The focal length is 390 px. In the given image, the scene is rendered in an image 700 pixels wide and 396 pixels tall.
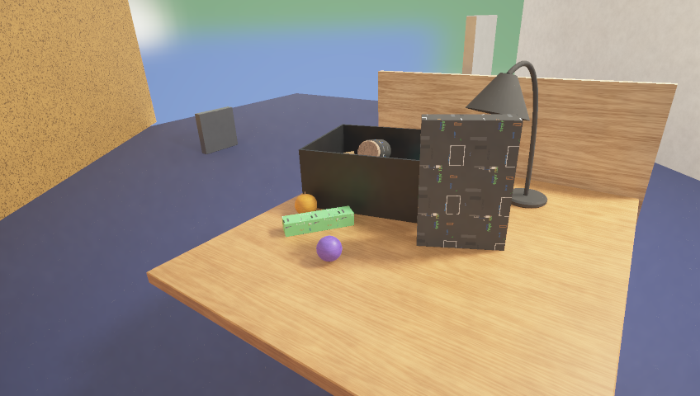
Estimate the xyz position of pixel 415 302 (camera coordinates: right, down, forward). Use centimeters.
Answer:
(12.3, 19.5, 73.7)

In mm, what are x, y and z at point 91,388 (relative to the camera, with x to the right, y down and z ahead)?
(-895, 661, 1365)

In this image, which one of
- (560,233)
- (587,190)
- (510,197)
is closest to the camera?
(510,197)

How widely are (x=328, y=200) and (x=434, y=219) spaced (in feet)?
1.09

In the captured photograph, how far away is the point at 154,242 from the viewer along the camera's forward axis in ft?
7.49

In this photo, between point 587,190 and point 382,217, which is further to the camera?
point 587,190

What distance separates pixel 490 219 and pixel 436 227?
0.387 feet

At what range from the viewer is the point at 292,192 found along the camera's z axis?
289.5 cm

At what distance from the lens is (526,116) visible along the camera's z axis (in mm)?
872

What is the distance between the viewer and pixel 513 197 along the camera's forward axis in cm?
110.5

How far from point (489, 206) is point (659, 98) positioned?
1.908ft

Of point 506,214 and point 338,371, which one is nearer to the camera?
point 338,371

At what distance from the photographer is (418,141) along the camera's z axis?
4.071 ft

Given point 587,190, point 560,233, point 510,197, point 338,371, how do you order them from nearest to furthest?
point 338,371, point 510,197, point 560,233, point 587,190

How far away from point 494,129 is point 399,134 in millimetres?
496

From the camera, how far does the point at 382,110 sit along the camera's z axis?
4.922ft

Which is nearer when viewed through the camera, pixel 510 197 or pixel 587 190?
pixel 510 197

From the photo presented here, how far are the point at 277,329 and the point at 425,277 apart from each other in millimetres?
312

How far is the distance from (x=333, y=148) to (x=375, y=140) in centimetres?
16.8

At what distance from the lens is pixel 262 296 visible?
76.8cm

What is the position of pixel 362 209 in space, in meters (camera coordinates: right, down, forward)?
(0.035, 0.032, 1.070)

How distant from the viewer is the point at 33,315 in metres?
1.73

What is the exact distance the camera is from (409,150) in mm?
1265
